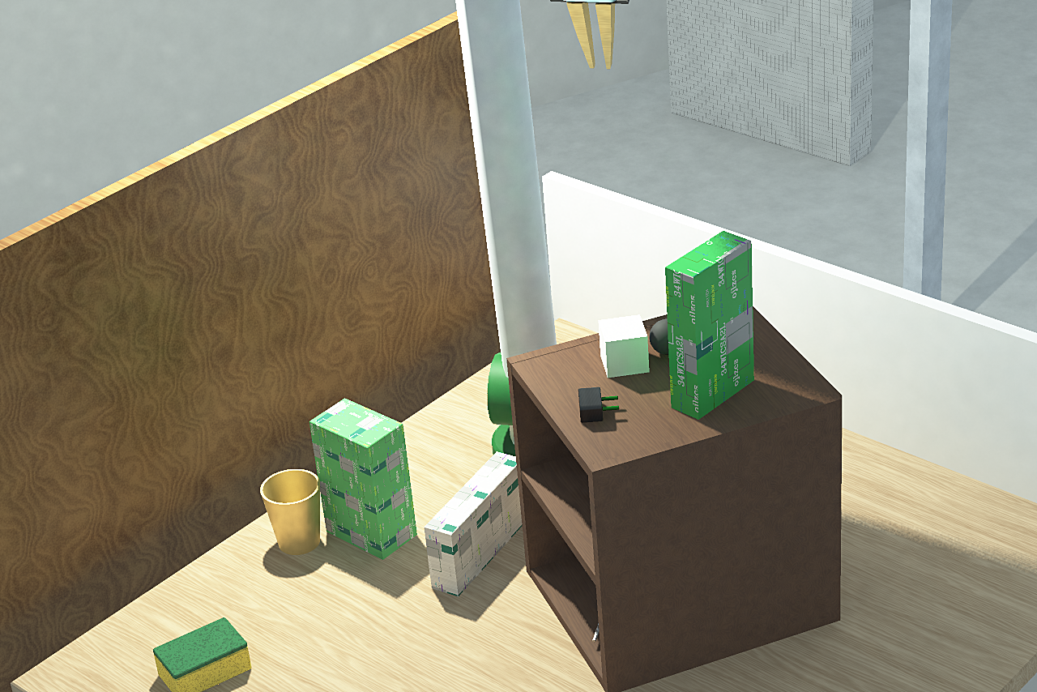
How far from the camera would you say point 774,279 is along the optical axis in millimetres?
2636

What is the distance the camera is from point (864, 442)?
8.670 ft

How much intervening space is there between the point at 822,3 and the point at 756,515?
2.90 meters

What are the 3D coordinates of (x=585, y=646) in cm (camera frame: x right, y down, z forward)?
(7.6, 34.0, 232.5)

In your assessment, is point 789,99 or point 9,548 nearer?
point 9,548

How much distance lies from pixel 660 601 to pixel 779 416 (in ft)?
0.80

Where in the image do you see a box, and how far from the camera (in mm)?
(474, 525), 2434 mm

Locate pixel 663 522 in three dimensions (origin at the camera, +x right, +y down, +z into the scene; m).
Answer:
(0.154, 0.187, 2.179)

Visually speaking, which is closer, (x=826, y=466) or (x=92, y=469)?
(x=826, y=466)

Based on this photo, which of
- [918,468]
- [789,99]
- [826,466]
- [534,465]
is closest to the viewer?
[826,466]

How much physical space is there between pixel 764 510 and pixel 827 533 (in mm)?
97

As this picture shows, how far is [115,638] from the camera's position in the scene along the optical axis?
2.42 meters

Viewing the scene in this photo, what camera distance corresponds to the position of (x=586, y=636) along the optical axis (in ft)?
7.67

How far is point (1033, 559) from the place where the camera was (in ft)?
7.92

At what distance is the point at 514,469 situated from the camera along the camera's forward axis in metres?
2.49

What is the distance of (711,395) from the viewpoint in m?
2.18

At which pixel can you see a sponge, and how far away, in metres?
[202, 657], 2.318 metres

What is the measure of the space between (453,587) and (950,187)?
283.1 cm

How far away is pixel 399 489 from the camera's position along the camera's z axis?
2.49 m
